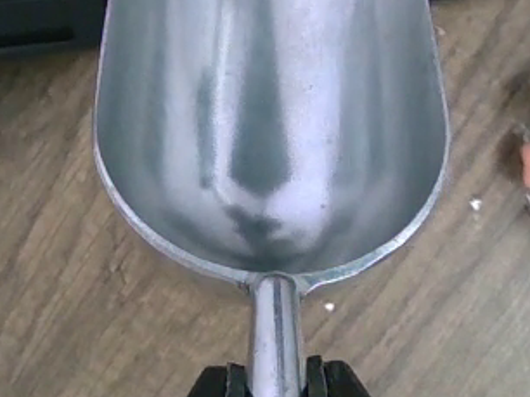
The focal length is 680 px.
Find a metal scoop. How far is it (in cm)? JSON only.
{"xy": [272, 115], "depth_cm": 12.2}
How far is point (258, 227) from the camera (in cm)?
11.2
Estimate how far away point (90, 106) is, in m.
0.263
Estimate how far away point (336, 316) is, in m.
0.263
